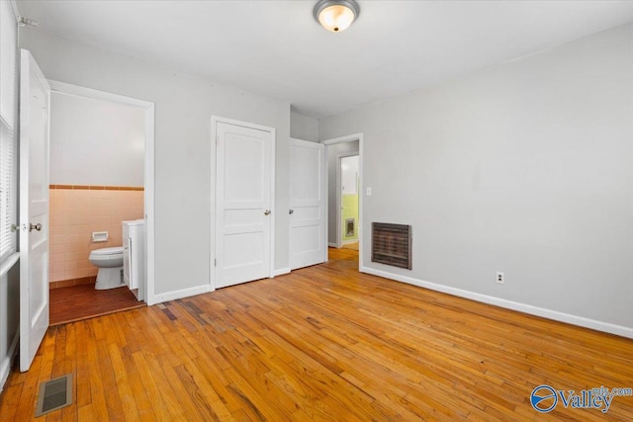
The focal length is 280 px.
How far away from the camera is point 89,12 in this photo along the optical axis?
2.09 metres

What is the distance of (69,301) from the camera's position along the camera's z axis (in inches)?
116

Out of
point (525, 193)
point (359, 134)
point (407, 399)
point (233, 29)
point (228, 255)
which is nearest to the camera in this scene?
point (407, 399)

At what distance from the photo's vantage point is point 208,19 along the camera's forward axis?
217 centimetres

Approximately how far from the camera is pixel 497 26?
7.33ft

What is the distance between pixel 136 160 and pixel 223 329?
9.66 ft

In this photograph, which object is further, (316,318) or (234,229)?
(234,229)

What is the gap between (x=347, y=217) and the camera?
677 centimetres

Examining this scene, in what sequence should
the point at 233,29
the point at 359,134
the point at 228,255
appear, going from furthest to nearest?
the point at 359,134 > the point at 228,255 > the point at 233,29

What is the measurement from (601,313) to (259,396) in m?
2.80

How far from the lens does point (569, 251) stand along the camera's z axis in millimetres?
2484

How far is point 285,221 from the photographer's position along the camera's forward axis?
4.03 m

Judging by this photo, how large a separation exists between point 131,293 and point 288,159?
254cm

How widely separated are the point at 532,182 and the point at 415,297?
64.0 inches

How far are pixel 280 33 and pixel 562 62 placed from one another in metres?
2.49

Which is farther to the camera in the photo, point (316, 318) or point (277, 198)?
point (277, 198)

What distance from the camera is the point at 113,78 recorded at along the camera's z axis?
2.62 m

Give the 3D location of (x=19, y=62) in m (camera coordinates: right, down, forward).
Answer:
(-2.08, -1.04, 1.97)

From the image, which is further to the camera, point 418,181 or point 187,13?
point 418,181

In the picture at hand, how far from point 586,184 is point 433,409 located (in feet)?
7.59

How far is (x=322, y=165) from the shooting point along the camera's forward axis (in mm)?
4695

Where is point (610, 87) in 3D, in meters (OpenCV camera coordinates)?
(2.40, -1.01, 2.29)

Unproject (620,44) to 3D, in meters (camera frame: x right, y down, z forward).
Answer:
(2.43, -1.33, 2.24)
